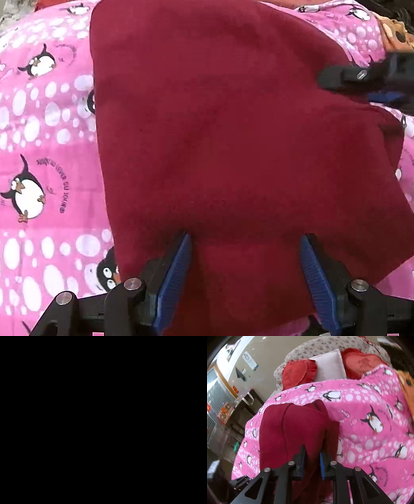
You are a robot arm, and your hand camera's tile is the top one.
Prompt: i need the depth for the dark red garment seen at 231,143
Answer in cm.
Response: 13.6cm

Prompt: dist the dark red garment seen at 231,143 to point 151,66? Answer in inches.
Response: 2.8in

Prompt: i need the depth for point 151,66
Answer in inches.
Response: 5.6in

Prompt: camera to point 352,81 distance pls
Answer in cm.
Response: 13.4cm

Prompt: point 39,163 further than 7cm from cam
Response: yes

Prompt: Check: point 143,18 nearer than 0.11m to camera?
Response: no

